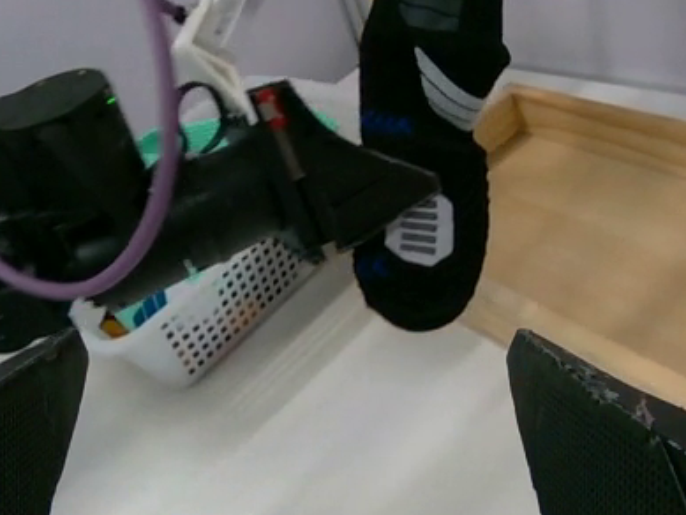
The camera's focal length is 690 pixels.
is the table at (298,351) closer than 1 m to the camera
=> yes
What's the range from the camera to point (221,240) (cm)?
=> Estimated at 35.9 cm.
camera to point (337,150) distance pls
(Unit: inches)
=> That's 14.6 in.
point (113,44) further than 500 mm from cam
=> yes
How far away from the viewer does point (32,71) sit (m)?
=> Somewhere near 0.751 m.
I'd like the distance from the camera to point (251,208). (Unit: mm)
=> The camera is 360 mm from point (251,208).
